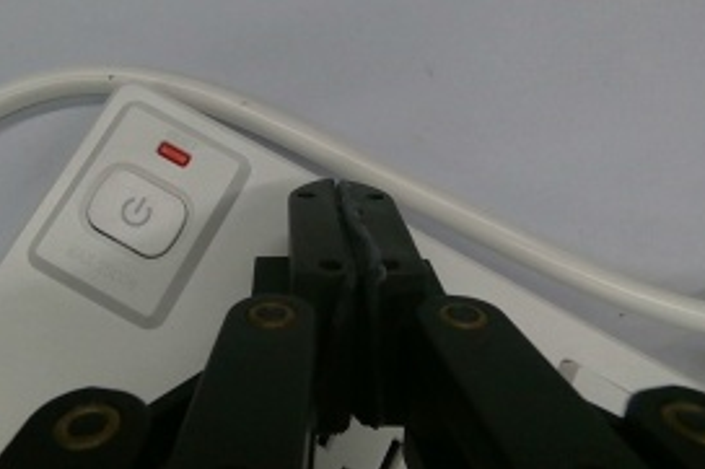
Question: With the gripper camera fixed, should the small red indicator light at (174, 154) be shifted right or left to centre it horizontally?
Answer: Right.

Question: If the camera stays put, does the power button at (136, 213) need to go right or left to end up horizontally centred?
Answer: Right.

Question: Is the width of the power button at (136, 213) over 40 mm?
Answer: No.

